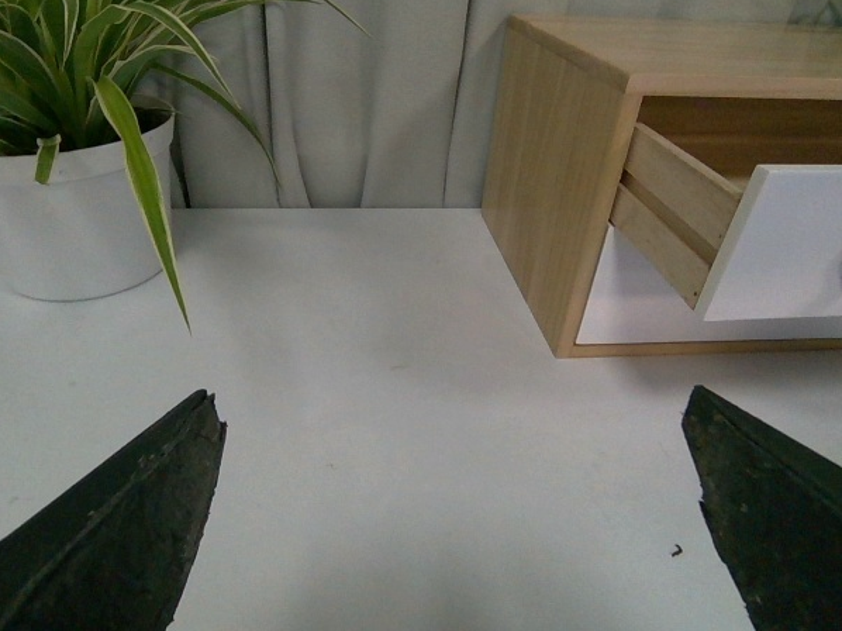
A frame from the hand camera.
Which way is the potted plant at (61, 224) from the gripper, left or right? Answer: left
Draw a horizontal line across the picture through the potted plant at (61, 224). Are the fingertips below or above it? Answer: below
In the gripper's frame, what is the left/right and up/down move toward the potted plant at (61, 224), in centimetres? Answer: left: 26.1 / down: 9.5
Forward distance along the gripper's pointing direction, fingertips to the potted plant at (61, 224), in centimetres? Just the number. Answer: 31.8
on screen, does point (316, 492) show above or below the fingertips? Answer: below
